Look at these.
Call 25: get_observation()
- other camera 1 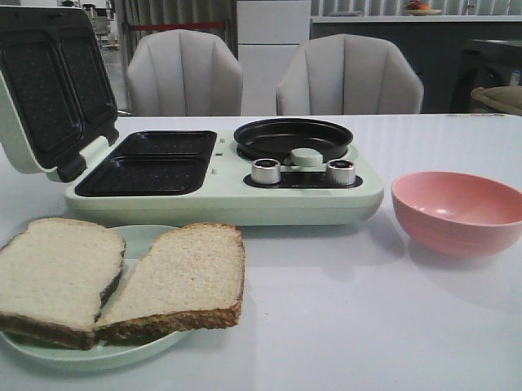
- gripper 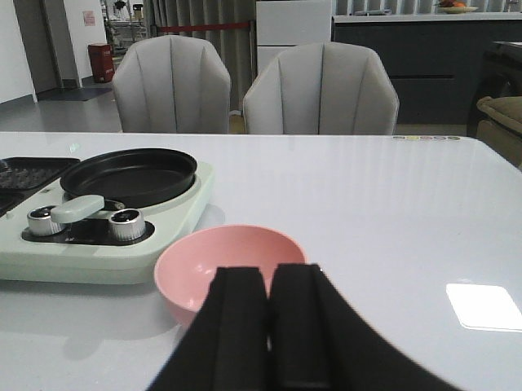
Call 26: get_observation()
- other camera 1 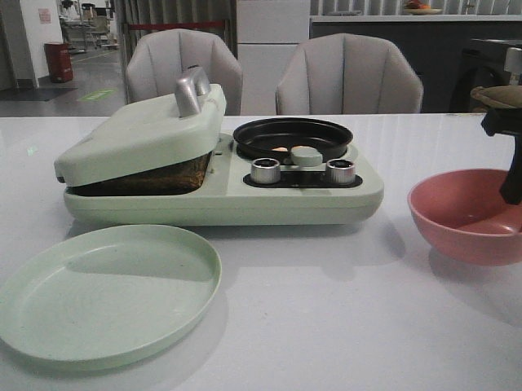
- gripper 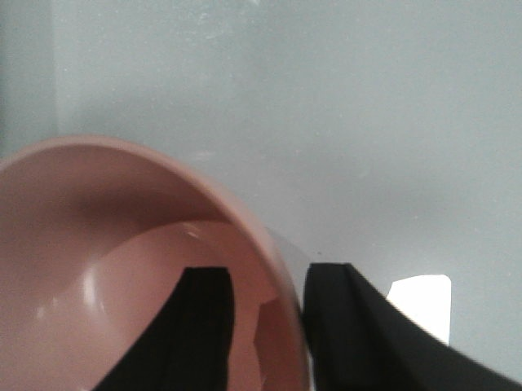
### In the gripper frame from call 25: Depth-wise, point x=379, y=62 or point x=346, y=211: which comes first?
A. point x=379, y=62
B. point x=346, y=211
B

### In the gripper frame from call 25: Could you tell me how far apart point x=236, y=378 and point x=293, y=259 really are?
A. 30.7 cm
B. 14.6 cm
A

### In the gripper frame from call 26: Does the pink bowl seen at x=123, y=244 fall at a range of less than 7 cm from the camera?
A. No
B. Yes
A

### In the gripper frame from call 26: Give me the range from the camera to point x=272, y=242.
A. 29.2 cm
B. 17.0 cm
B

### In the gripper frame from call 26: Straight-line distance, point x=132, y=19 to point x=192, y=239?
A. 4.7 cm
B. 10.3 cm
B

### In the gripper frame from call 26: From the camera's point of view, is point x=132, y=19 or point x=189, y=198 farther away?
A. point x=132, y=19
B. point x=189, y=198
A

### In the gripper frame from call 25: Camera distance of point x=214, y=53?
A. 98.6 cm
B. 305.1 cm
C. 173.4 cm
C

